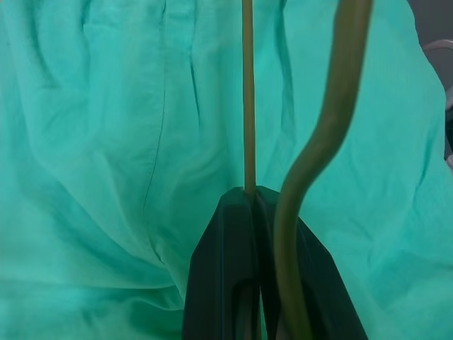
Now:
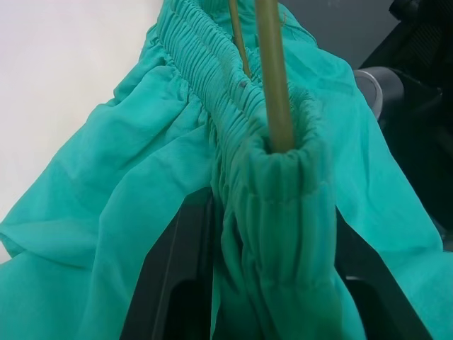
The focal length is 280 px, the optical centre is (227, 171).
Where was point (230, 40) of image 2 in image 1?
out of view
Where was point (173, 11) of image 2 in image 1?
out of view
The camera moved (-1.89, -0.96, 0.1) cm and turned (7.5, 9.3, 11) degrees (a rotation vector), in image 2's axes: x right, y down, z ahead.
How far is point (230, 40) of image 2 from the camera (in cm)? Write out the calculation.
In image 1: out of view, so can't triangulate
Estimated depth ≈ 10.5 cm
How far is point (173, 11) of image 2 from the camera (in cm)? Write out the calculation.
In image 1: out of view, so can't triangulate
Estimated depth ≈ 12.9 cm
